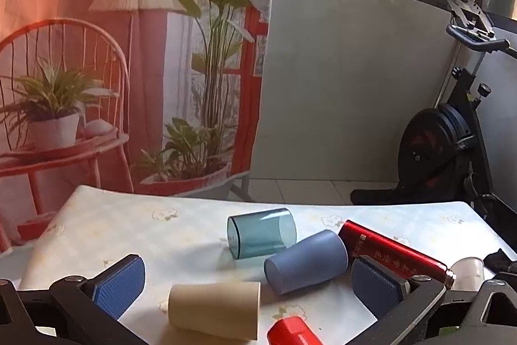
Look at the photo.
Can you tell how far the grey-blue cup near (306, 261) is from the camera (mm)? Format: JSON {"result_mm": 454}
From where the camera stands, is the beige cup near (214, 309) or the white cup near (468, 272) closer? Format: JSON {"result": "beige cup"}
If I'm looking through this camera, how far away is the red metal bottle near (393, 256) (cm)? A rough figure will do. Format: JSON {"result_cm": 48}
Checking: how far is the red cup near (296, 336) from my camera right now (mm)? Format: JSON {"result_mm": 347}
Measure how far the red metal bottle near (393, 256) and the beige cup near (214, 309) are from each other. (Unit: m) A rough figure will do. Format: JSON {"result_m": 0.28}
